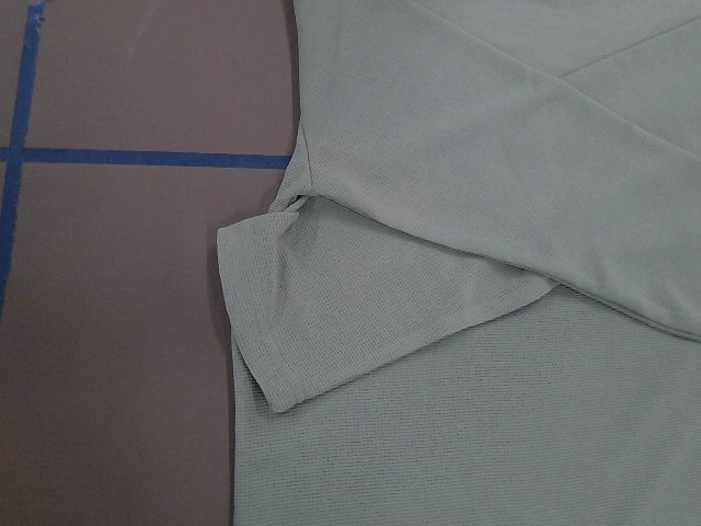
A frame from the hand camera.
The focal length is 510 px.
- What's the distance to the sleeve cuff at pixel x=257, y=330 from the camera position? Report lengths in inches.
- About 12.4 in
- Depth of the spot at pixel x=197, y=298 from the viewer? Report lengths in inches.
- About 12.6 in
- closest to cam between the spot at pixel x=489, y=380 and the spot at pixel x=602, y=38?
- The spot at pixel x=489, y=380
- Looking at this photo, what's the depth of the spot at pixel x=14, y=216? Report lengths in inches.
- About 12.4 in
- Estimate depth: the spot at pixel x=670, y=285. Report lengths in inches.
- About 14.7 in
